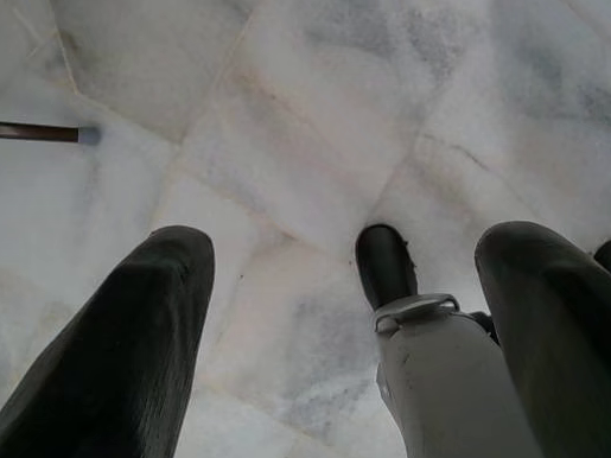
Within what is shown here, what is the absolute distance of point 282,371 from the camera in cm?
67.7

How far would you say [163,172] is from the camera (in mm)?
664

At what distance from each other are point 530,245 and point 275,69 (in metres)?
0.593

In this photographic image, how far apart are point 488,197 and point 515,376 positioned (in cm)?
57.5

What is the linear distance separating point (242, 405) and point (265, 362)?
0.236 feet

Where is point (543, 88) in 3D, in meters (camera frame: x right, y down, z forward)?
(0.304, -0.179, 0.607)

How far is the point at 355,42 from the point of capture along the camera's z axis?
623 mm

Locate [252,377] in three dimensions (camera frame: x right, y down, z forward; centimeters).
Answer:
(-7.4, 20.7, 68.3)

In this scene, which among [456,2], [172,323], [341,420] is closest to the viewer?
[172,323]

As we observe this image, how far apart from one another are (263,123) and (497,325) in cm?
57.5

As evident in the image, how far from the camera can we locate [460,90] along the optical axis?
61.7 centimetres

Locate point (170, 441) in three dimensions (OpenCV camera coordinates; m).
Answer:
(-0.021, 0.034, 0.078)

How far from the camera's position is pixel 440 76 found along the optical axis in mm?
618

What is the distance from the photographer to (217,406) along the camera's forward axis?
0.695 meters

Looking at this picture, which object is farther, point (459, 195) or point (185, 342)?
point (459, 195)

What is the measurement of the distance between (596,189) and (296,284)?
16.06 inches

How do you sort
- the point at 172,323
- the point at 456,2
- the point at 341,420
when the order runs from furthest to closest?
the point at 341,420 > the point at 456,2 > the point at 172,323

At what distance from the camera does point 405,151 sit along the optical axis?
63.1 cm

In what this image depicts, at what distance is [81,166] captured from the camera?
677 millimetres

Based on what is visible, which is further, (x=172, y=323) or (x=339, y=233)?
(x=339, y=233)

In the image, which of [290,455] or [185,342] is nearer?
[185,342]

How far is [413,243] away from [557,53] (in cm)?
30.1

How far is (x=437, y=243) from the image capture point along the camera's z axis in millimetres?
638
